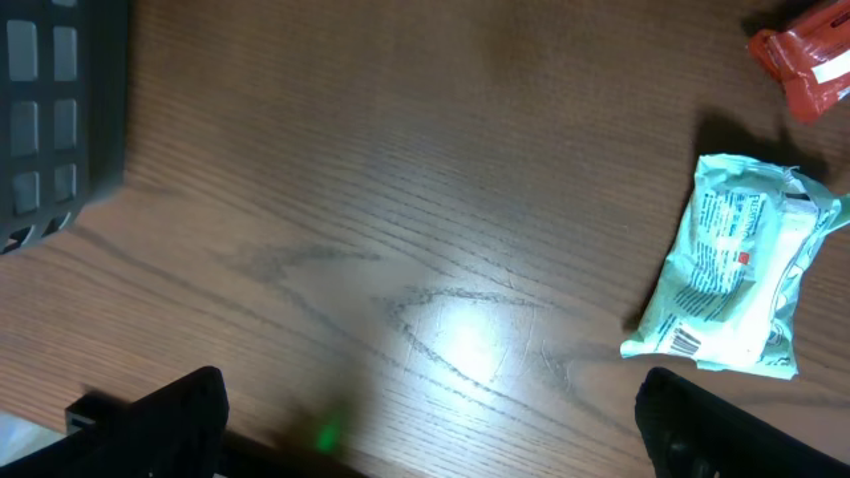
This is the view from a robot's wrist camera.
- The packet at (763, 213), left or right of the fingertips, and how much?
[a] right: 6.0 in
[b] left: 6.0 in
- [a] right: 6.0 in
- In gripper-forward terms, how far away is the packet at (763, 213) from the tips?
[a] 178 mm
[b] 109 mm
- [b] 109 mm
